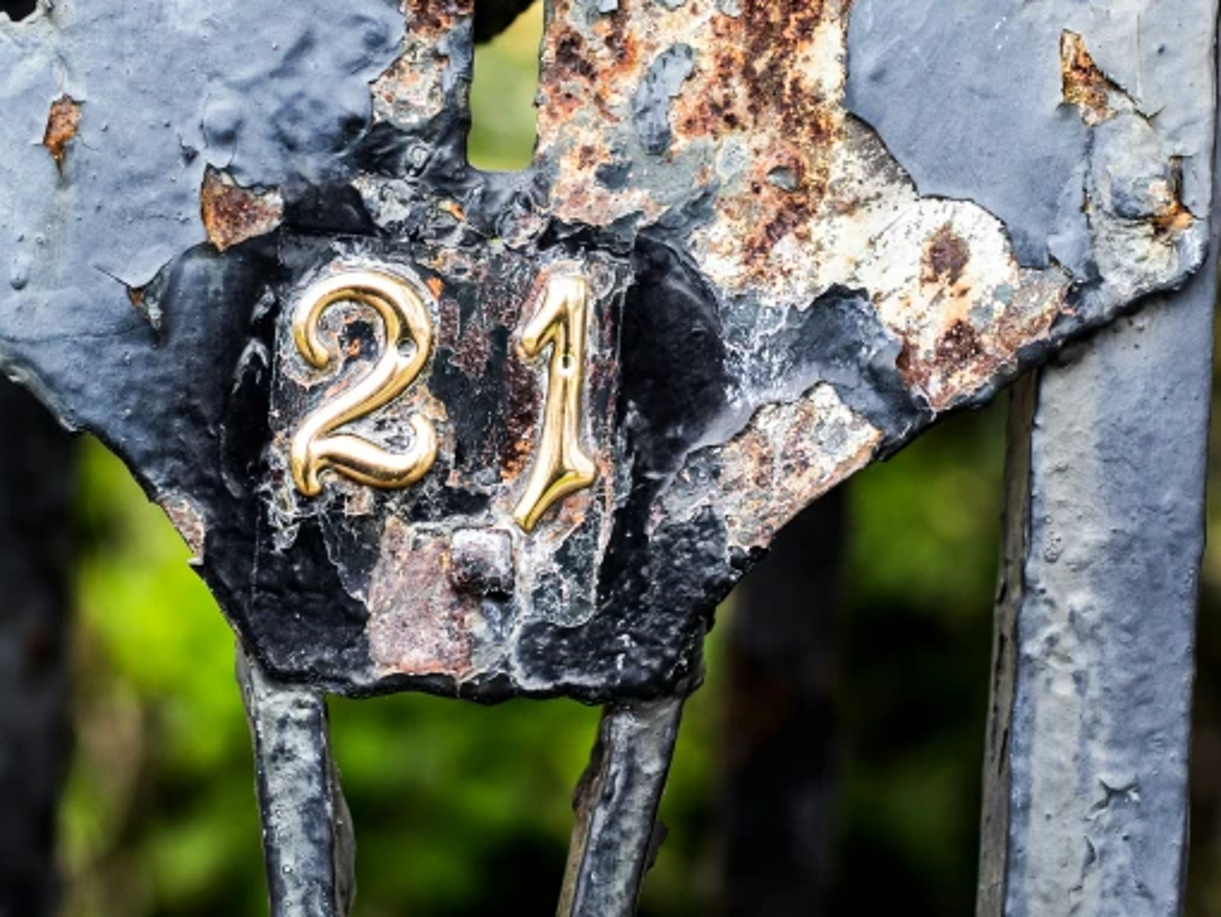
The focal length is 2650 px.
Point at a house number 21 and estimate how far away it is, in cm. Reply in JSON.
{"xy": [408, 365], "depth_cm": 52.0}
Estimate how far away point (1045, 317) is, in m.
0.53
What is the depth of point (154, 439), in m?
0.53
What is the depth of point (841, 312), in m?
0.53
